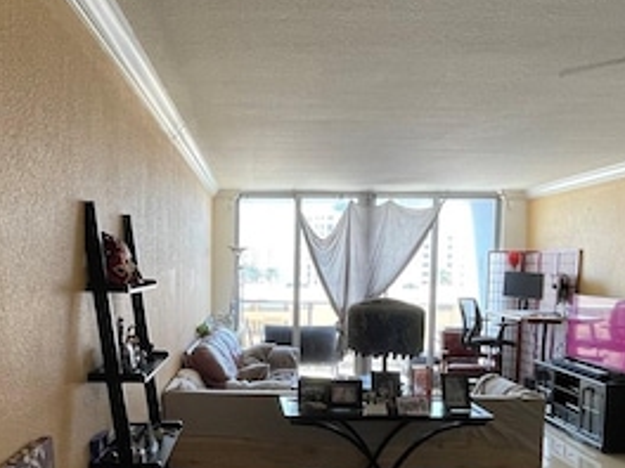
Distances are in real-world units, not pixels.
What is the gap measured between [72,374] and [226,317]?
5.41 m

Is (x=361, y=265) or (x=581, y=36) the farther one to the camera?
(x=361, y=265)

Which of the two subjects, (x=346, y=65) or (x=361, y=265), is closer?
(x=346, y=65)

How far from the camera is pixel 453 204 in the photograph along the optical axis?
8496 mm

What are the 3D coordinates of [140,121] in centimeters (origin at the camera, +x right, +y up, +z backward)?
(-88, 55, -309)

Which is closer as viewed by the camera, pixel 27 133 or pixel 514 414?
pixel 27 133

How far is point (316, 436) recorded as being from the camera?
3876mm

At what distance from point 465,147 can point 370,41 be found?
270 centimetres

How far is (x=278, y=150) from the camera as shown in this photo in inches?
207

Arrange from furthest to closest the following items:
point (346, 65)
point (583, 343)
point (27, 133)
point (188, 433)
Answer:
1. point (583, 343)
2. point (188, 433)
3. point (346, 65)
4. point (27, 133)

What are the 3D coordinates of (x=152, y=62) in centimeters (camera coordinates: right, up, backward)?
(-76, 78, -289)

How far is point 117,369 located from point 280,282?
245 inches

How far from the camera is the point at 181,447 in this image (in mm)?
3788

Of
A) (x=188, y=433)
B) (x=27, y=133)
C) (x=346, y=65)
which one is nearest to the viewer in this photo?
(x=27, y=133)

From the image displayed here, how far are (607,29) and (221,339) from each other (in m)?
4.07

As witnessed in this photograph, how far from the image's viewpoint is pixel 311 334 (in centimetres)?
788

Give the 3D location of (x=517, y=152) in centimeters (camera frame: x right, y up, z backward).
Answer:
(163, 63, -546)

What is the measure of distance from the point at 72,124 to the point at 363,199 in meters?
6.42

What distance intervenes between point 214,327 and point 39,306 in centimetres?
454

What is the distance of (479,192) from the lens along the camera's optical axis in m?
8.38

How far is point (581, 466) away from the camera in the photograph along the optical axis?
5009 millimetres

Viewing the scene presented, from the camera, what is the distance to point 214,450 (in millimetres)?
3821

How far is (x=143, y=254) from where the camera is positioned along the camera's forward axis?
10.0 ft
